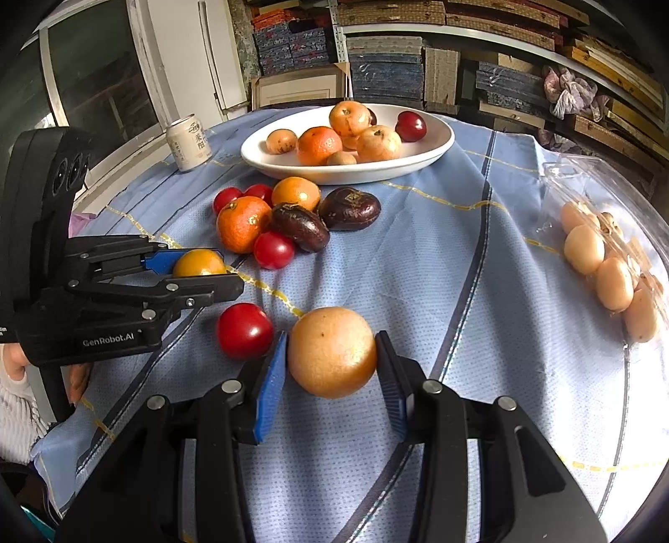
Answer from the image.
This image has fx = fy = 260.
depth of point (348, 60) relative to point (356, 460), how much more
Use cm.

Compared with point (356, 460), point (348, 60) is farther from the lens by 92.0 centimetres.

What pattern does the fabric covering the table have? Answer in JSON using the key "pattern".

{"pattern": "dark and yellow stripes on blue"}

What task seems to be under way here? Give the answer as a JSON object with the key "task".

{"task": "picking up and sorting fruit and vegetables with grippers"}

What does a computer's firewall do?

A firewall monitors network traffic and blocks connections that break its security rules.

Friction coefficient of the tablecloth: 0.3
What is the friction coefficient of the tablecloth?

The tablecloth's friction coefficient is 0.3.

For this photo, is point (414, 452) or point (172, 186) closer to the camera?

From the camera's viewpoint, the closer of point (414, 452) and point (172, 186) is point (414, 452).

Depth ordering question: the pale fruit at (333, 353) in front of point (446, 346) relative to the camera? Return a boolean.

True

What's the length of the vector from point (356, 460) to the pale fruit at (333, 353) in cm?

The distance separating point (356, 460) and the pale fruit at (333, 353) is roughly 5.3 centimetres.

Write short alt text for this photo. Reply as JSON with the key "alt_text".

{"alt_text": "Black grippers hold round produce above a blue cloth, with a white plate of fruit and vegetables behind"}

